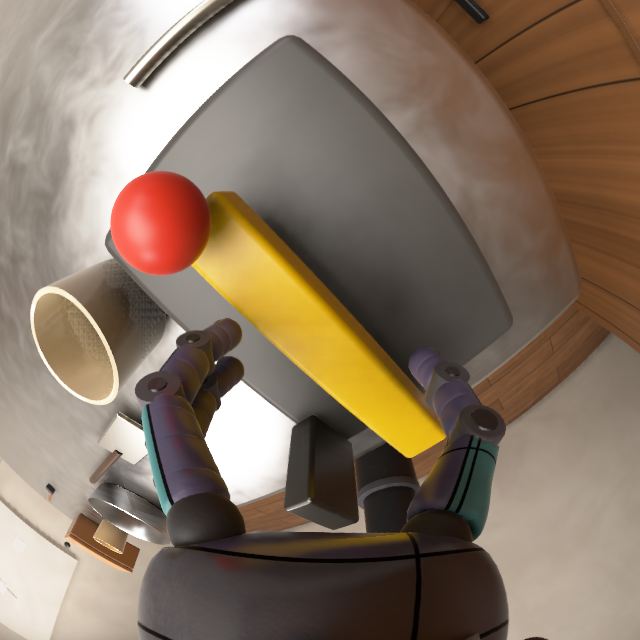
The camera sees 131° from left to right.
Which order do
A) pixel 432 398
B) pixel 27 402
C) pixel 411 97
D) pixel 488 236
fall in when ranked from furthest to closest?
pixel 27 402
pixel 488 236
pixel 411 97
pixel 432 398

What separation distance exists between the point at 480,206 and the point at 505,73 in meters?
0.57

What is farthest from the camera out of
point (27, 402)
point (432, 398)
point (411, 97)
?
point (27, 402)

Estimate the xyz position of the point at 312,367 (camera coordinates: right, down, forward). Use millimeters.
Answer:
(-3, 17, 96)

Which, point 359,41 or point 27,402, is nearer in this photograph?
point 359,41

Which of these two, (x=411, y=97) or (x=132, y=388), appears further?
(x=132, y=388)

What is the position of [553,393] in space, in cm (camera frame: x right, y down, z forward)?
(151.3, 47.6, 131.8)

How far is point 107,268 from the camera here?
15.3cm

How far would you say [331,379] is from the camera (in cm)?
9.9

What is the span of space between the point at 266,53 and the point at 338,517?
0.22 meters

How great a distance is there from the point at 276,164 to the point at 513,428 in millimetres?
1966

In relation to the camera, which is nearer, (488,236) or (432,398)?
(432,398)

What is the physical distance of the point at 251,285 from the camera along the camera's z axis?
0.08 m

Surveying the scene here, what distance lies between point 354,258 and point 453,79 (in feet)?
0.51

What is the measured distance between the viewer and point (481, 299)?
0.424 ft

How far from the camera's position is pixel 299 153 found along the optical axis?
0.10 metres

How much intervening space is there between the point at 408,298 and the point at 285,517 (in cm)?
247.5

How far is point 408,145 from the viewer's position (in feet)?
0.33

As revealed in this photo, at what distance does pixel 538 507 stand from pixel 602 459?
1.447ft

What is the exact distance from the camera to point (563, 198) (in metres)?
0.48

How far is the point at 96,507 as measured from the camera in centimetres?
34.1

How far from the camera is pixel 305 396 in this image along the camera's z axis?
15.6 centimetres

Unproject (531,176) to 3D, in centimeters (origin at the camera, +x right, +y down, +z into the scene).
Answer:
(16.0, -10.9, 14.8)
